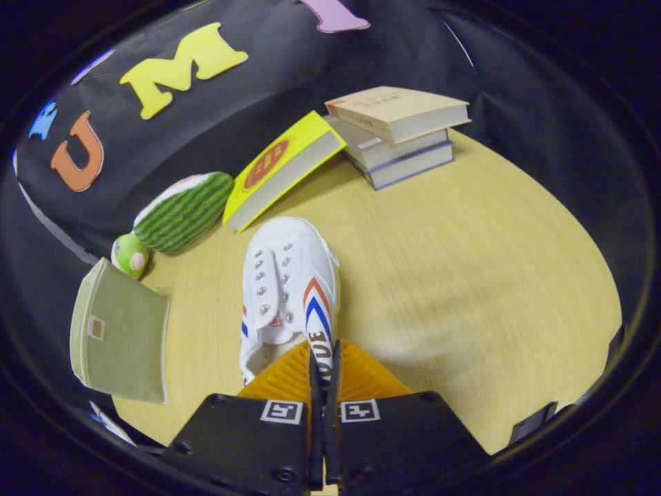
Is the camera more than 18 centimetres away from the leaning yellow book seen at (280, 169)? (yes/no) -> Yes.
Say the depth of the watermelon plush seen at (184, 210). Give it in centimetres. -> 37.5
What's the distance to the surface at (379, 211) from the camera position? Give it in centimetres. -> 31.5
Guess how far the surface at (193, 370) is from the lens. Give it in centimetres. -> 22.9
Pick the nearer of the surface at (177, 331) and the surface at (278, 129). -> surface at (177, 331)
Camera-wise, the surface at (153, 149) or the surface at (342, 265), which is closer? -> surface at (342, 265)
